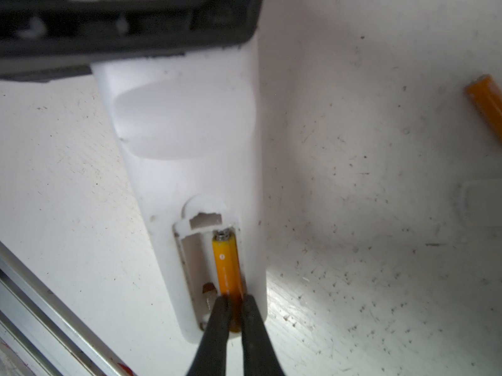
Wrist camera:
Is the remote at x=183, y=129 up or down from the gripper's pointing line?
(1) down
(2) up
2
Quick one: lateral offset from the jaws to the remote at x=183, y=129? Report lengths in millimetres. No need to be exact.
15 millimeters left
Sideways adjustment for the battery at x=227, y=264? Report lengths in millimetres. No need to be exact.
2 millimeters left
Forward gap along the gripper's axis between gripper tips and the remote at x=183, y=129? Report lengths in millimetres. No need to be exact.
5 millimeters
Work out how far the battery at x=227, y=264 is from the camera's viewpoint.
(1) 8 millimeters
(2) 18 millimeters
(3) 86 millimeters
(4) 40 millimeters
3
